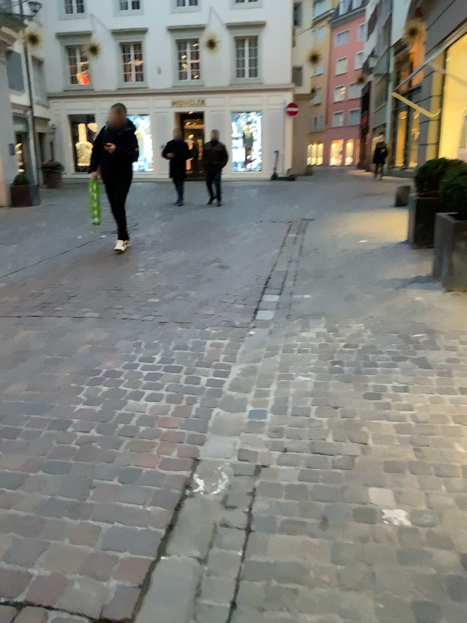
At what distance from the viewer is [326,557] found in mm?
1649

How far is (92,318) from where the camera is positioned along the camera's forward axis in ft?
12.8

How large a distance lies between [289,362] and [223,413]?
28.6 inches

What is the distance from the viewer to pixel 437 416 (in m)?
2.45

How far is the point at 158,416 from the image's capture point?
253cm

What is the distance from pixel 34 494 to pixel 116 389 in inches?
34.9

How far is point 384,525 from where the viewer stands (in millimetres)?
1778

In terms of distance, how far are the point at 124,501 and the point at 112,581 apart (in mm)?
376

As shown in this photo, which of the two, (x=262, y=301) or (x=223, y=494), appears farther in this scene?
(x=262, y=301)

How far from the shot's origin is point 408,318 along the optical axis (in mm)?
3836

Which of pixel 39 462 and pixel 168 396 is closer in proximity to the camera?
pixel 39 462

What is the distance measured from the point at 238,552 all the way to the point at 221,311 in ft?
8.43

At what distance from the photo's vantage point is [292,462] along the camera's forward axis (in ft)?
7.10

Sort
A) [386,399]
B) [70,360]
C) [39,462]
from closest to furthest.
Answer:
[39,462]
[386,399]
[70,360]

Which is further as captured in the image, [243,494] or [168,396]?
[168,396]

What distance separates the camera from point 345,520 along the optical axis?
181cm

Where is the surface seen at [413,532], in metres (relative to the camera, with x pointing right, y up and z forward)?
(0.61, -0.77, 1.74)

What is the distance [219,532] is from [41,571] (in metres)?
0.58

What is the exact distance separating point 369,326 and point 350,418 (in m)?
1.38

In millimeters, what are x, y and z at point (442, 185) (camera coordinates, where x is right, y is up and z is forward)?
(1884, 1072, 4629)

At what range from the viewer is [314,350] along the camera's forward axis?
3.33 meters

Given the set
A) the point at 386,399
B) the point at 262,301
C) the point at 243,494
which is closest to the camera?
the point at 243,494

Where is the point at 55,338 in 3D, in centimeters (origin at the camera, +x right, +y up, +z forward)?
(-120, -23, 351)
